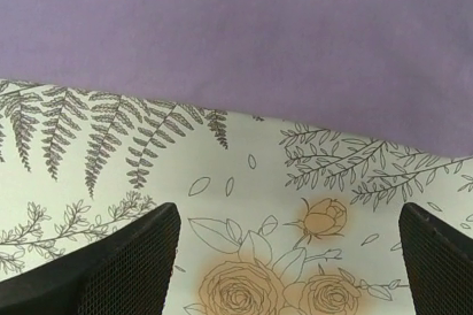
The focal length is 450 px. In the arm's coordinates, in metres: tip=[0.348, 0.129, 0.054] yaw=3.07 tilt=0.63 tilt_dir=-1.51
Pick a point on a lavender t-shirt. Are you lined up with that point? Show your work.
Lavender t-shirt: at (335, 1)
Going straight down, the gripper lands at: (299, 176)
Offset right in the picture ~ 0.014 m
Offset up in the picture ~ 0.069 m
Picture right, in the arm's axes = (cos(yaw), sin(yaw)) = (cos(3.07), sin(3.07)) = (-0.997, 0.072)
Picture up, in the arm's axes = (-sin(yaw), cos(yaw)) = (-0.072, -0.997)
Move = offset right * picture right + offset up * picture up = 0.014 * (-0.997, 0.072) + 0.069 * (-0.072, -0.997) = (-0.019, -0.068) m
Target = tip + move = (0.348, 0.129) + (-0.019, -0.068) = (0.329, 0.061) m
Length of the move = sqrt((-0.019)**2 + (-0.068)**2) = 0.071 m
Lined up (within 0.02 m)? 0.071 >= 0.02, so no
